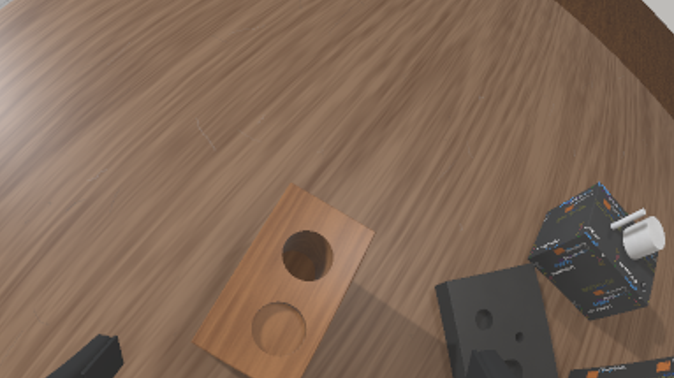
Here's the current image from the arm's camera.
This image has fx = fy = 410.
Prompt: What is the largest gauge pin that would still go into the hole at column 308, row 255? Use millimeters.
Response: About 22 millimetres.

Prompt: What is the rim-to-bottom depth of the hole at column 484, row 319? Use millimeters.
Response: About 5 millimetres.

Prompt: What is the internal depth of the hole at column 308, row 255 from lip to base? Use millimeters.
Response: About 33 millimetres.

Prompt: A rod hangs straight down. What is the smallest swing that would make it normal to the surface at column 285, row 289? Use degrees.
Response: About 0 deg.

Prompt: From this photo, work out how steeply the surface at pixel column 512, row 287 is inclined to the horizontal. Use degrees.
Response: About 0 deg.

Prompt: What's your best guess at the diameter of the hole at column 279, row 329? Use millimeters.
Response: About 22 millimetres.

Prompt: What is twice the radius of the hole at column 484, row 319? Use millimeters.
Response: About 14 millimetres.

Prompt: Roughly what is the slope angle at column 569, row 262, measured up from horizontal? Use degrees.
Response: About 90 deg.

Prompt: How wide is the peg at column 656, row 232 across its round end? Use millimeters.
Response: About 25 millimetres.

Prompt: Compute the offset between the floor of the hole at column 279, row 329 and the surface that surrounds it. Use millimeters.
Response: About 3 millimetres.

